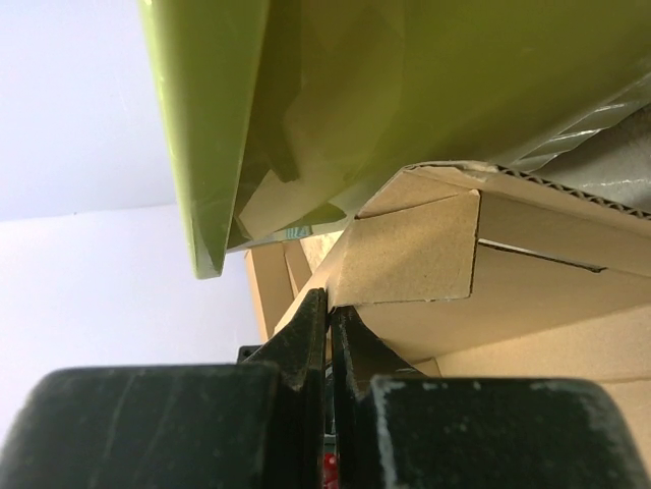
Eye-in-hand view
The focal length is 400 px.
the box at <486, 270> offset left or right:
right 5.5 centimetres
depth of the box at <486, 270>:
13.9 centimetres
